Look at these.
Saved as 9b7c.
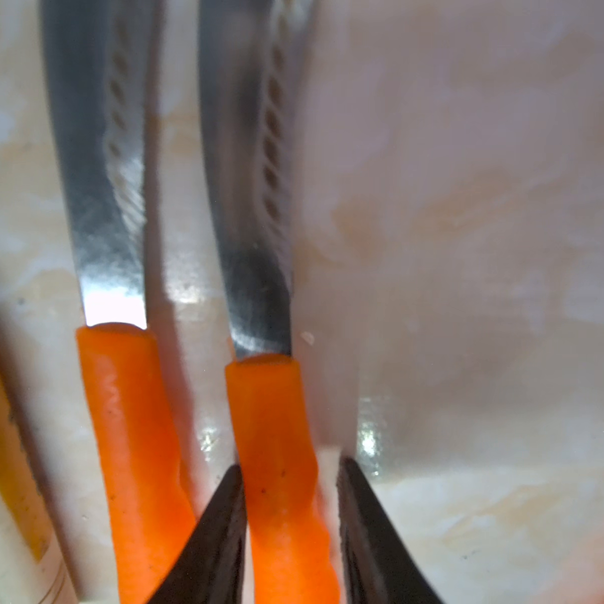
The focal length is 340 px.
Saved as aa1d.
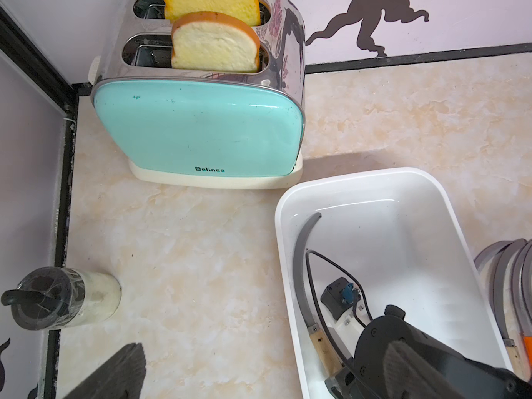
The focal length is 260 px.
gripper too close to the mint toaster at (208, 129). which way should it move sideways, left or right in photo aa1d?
Right.
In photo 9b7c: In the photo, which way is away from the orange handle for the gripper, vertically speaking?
Up.
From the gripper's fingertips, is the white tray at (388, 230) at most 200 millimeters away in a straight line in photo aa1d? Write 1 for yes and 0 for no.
0
